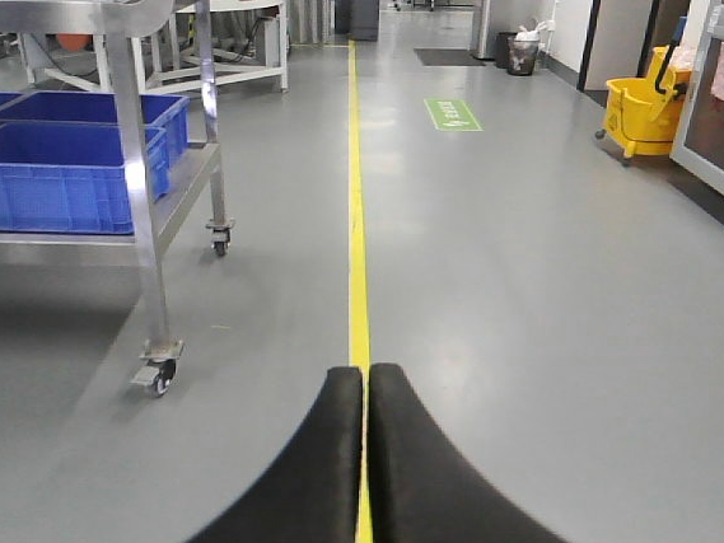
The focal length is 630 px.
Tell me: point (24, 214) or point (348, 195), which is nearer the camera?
Point (24, 214).
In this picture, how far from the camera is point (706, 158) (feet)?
8.8 feet.
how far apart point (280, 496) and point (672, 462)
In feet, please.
5.1 feet.
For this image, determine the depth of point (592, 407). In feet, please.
5.1 feet.
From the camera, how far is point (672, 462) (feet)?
4.6 feet.
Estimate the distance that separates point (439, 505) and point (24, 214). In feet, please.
5.2 feet.
